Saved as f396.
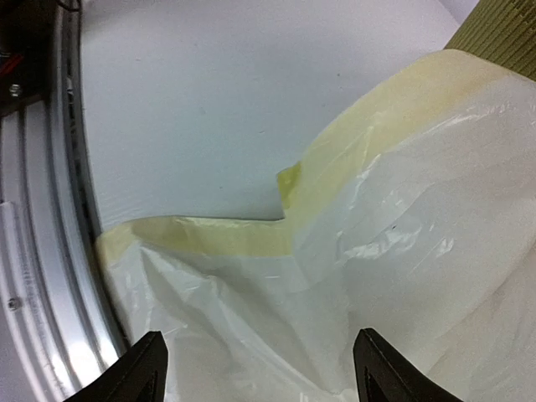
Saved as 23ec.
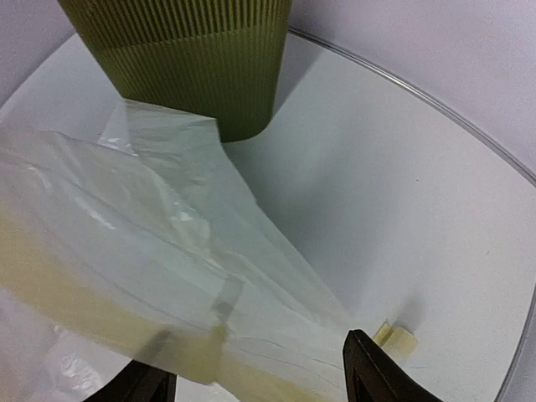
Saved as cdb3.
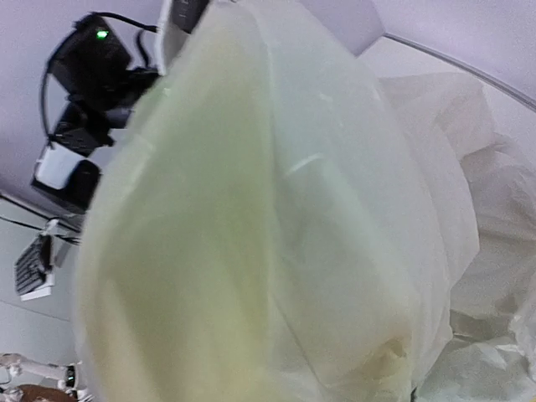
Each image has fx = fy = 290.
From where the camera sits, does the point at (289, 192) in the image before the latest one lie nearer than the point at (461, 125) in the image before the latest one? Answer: Yes
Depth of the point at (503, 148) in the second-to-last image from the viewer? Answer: The point at (503, 148) in the second-to-last image sits about 43 cm away.
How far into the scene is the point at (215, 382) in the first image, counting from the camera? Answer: 19 cm or so.
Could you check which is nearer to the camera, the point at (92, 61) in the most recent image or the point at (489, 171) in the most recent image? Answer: The point at (92, 61) in the most recent image, it seems.
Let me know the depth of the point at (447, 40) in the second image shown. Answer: It's 35 cm away.
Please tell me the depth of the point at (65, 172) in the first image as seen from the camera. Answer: It's 21 cm away.
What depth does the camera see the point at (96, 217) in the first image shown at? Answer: It's about 21 cm away.
